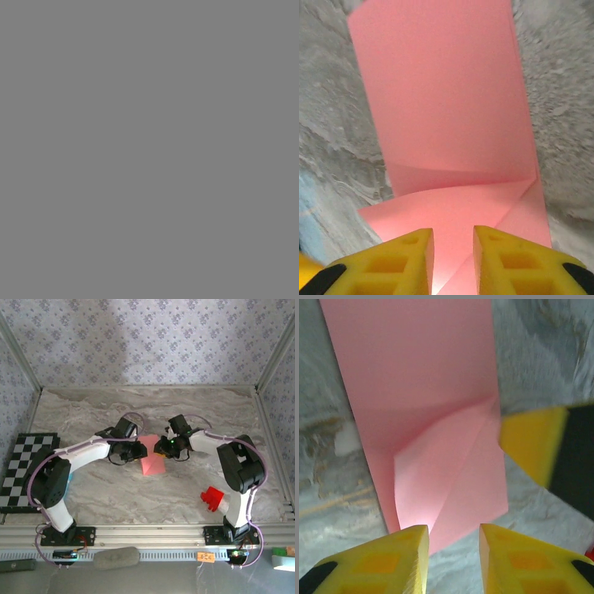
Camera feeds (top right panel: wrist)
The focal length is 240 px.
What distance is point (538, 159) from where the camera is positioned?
0.303ft

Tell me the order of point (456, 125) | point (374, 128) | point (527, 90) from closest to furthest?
point (527, 90)
point (456, 125)
point (374, 128)

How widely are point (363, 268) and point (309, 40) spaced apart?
7.25 inches

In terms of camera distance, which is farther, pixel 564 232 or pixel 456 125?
pixel 456 125

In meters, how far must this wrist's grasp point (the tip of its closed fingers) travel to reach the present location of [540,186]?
0.040

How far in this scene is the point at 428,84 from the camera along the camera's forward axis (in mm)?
118

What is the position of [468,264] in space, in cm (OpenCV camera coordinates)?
(1.3, 6.7, 13.6)

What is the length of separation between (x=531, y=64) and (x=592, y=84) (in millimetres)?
21

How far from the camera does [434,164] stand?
0.132 meters

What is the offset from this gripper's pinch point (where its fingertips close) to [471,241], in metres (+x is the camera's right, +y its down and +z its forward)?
(0.011, 0.016, 0.036)

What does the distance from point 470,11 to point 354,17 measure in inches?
3.26

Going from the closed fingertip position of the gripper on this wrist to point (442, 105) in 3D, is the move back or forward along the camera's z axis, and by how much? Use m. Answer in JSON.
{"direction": "forward", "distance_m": 0.023}

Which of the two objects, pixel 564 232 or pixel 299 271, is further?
pixel 299 271

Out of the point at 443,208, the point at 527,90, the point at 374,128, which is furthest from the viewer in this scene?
the point at 374,128

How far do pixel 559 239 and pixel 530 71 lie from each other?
0.222 ft

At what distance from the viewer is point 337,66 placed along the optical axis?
0.167 metres

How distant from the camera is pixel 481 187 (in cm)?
11.5

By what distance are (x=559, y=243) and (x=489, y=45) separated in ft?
0.276

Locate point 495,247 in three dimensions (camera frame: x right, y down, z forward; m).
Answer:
(0.015, 0.030, 0.072)

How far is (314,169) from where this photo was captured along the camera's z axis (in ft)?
0.844

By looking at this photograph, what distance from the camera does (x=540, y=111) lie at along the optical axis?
8.7 centimetres

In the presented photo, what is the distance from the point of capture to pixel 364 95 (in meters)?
0.157

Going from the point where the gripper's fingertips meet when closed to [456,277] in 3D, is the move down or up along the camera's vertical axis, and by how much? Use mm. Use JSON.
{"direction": "down", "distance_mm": 45}

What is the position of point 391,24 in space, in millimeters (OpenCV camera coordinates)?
(-28, -63, 123)

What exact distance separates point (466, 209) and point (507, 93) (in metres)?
0.065

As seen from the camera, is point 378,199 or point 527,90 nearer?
point 527,90

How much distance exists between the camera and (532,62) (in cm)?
8.4
